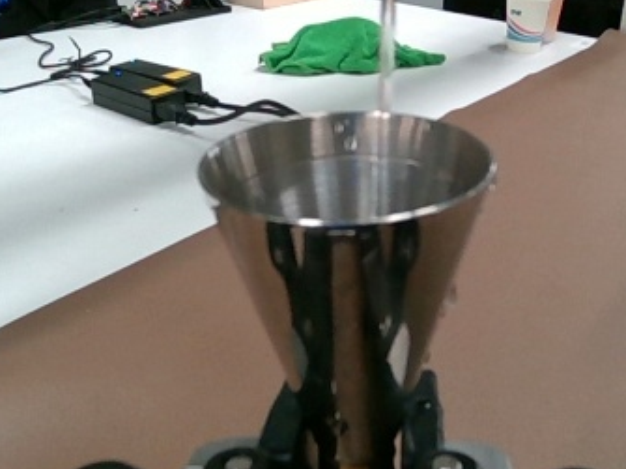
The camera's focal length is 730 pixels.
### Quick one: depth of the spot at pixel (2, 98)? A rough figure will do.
Approximately 86cm.

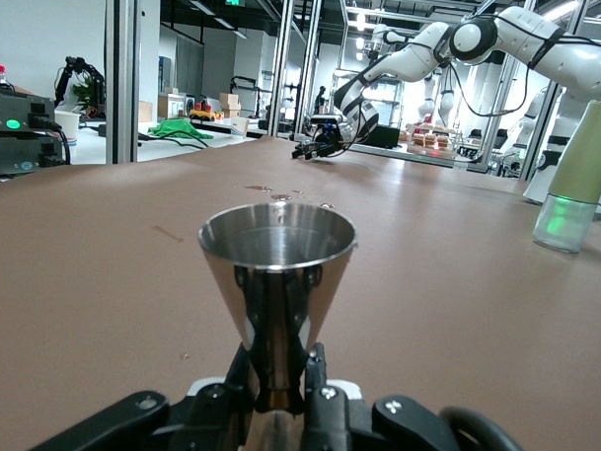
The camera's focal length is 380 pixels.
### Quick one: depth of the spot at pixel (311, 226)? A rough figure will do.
Approximately 13cm.

